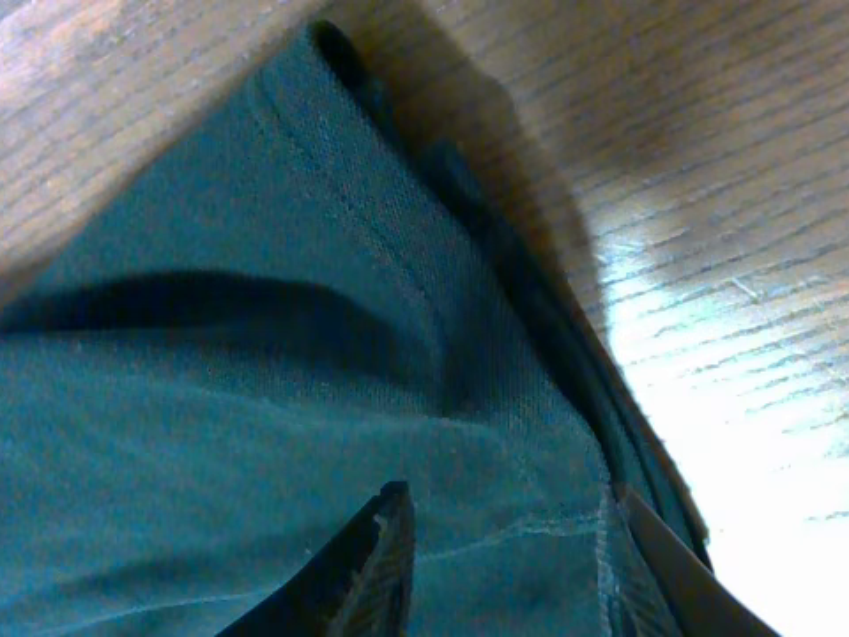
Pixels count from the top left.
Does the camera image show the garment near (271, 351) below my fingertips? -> No.
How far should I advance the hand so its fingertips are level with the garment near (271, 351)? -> Close to 54 millimeters.
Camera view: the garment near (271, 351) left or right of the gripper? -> Left.
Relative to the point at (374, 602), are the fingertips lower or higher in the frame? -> The fingertips are higher in the frame.
